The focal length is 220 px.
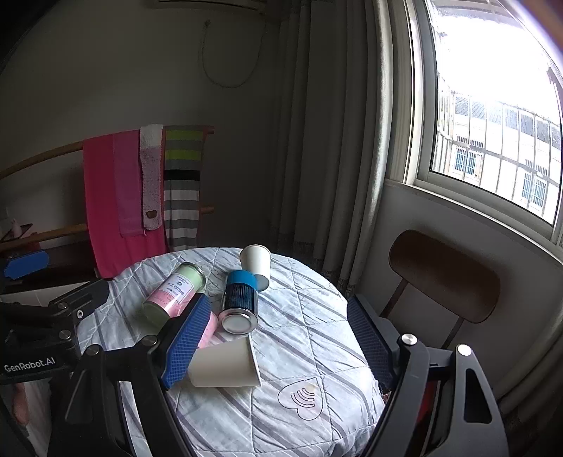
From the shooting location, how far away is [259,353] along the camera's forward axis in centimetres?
29.8

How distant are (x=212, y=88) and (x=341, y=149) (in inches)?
39.46

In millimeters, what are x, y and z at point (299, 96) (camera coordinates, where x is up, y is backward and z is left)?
(789, -991, -123)

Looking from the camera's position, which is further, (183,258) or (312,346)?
(183,258)

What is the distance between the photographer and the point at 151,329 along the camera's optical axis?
1.004 ft

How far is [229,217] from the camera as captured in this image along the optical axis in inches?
60.09

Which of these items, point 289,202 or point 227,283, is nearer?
point 227,283

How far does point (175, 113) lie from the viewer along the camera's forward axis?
43.73 inches

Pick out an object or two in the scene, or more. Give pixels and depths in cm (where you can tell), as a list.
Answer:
- pink jar (208, 327)
- green-lidded jar (174, 290): 32.9 cm
- paper cup (225, 364): 21.8 cm
- counter (317, 334): 34.1 cm
- blue tin (239, 299): 33.2 cm

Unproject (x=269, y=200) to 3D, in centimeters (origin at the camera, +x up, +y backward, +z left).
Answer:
(29.2, -158.3, 5.7)

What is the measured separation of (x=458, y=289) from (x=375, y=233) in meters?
0.43

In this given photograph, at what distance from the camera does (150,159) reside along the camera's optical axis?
92.0cm

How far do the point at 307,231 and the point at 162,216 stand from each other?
2.619ft

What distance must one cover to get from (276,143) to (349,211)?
843 mm

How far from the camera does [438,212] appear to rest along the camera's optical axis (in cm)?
59.5

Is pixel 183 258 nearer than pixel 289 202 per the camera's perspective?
Yes

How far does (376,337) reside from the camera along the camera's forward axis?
7.7 cm

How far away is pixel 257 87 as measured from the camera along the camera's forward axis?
127.4 cm
